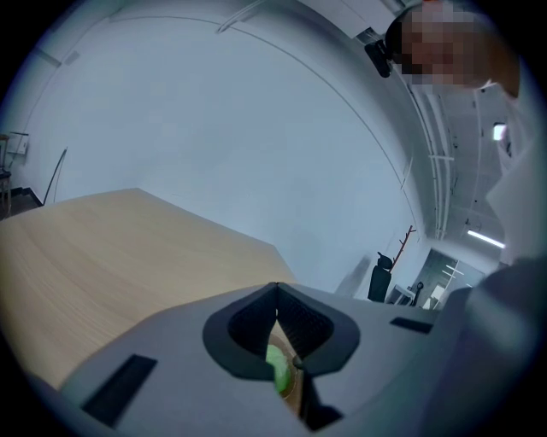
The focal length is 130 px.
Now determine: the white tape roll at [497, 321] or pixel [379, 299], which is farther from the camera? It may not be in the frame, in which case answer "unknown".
unknown
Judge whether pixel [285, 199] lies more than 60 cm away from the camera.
Yes.
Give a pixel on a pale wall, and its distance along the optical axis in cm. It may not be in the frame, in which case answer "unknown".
[213, 128], 61.2 cm
